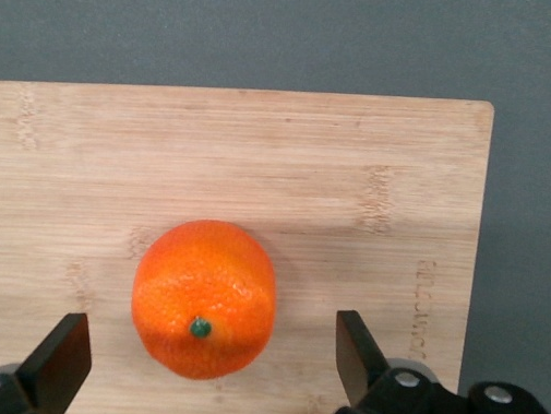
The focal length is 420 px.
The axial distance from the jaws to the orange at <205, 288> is 10 mm.
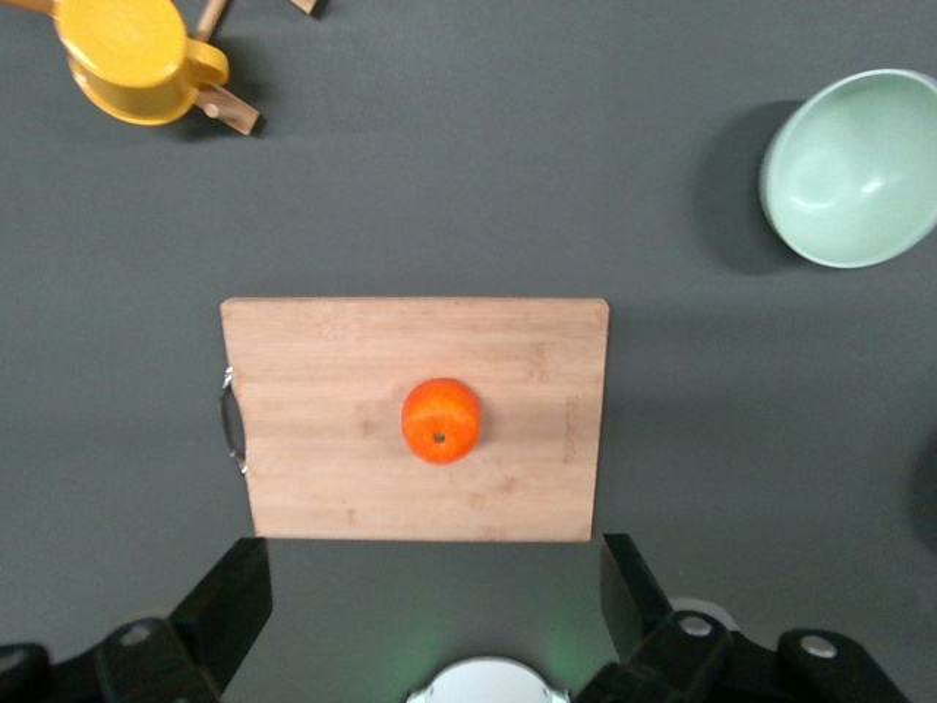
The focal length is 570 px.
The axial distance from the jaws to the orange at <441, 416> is 290 mm.
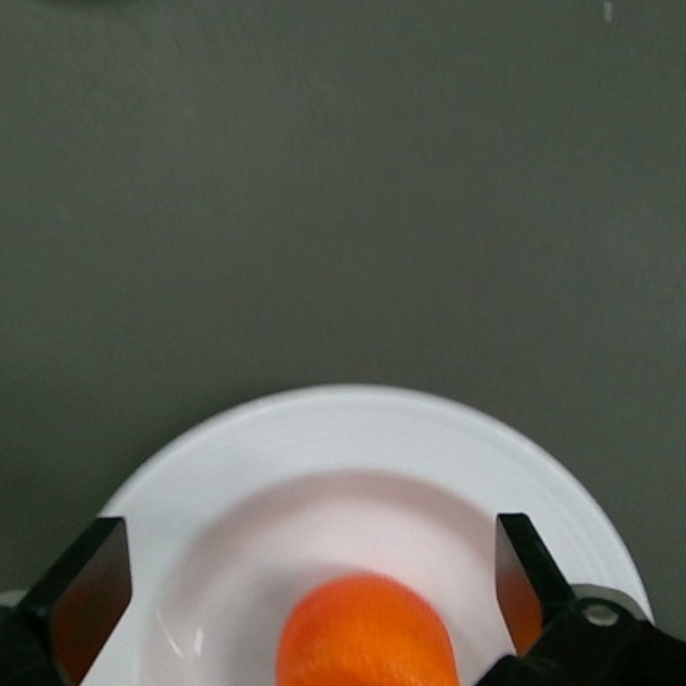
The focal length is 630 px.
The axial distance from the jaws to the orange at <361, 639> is 36 mm.
